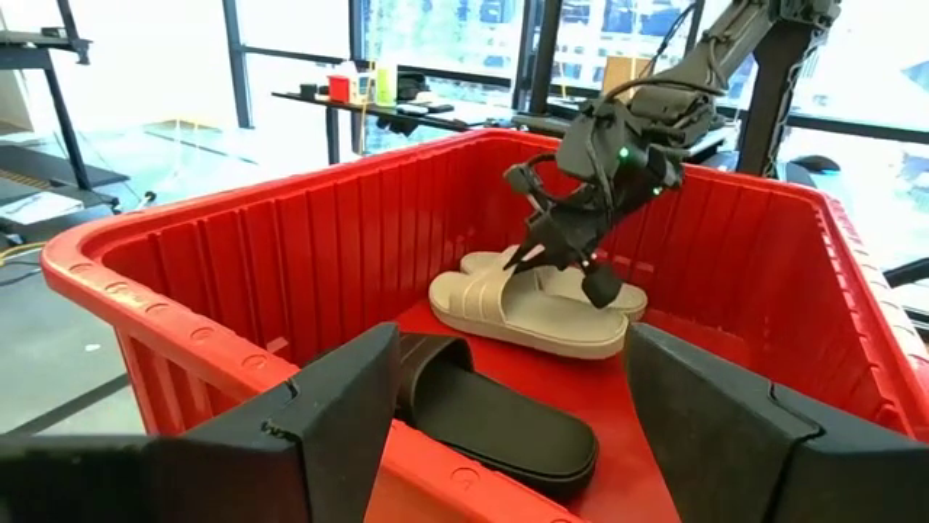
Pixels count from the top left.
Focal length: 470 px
In the wrist camera image, what side-to-side and up-down translation aligns the tool tip with the black slide at (530, 442) (cm)? Reply in plain English. Lining up the fingers on the black slide at (530, 442) means moving them 3.7 centimeters to the right and 19.8 centimeters down.
From the fingertips, how far forward (along the gripper axis) is the black slide at (530, 442) (cm)? Reply in plain English. The black slide at (530, 442) lies ahead of the gripper tips, along the gripper axis, by 20.1 centimeters.
The bin at (237, 278): nearer than 20 centimeters to the end effector's fingertips? True or false? false
